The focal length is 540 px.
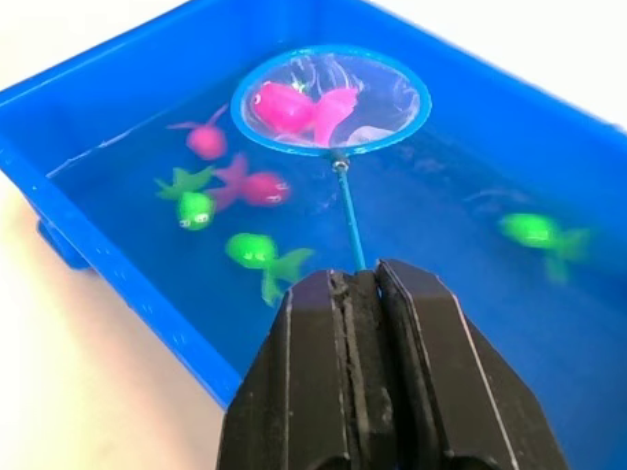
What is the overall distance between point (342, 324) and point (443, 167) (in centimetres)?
21.8

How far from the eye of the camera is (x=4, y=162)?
231mm

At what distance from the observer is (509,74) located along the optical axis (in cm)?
23.8

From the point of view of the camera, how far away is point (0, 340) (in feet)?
0.810

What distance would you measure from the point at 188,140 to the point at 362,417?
0.253 m

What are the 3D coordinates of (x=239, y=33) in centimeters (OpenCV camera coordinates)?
(-4.2, -11.5, 30.9)

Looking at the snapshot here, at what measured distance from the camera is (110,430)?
0.723ft

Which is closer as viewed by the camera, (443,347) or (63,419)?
(443,347)

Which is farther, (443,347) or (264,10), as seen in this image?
(264,10)

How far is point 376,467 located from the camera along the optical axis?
0.061 metres

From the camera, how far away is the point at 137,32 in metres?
0.269

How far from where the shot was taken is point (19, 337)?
0.810 ft

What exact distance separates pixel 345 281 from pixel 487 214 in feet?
0.635

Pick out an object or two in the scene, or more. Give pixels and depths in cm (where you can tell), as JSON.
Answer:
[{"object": "green fish", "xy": [257, 250], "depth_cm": 23.8}, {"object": "pink fish", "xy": [298, 110], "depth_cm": 20.9}, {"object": "net", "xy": [329, 102]}]

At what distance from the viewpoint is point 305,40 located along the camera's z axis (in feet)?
1.062

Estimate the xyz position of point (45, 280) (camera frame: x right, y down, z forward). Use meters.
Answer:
(-0.129, 0.022, 0.260)

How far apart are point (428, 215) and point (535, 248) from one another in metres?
0.052

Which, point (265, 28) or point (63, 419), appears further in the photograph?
point (265, 28)
